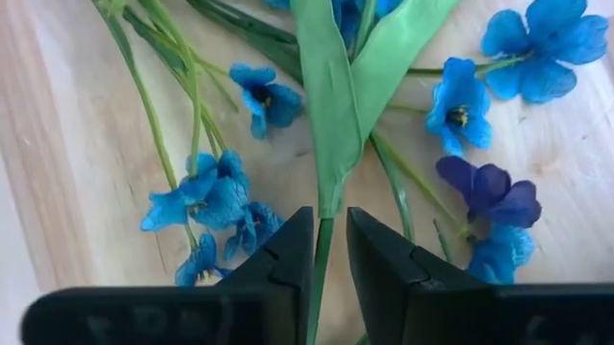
The point at column 178, row 90 is at a depth of 13.1cm.
From the look of it, the point at column 501, row 163 is 11.5cm from the camera.
Comparing the point at column 501, row 231 and the point at column 123, row 236, the smaller distance from the camera belongs to the point at column 501, row 231.
The depth of the point at column 300, row 199 is 12.3cm.
